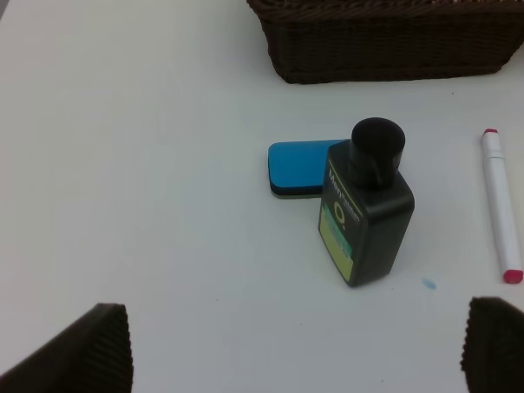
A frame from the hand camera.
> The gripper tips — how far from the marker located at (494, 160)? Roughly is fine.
39cm.
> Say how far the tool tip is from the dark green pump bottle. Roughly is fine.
21cm.
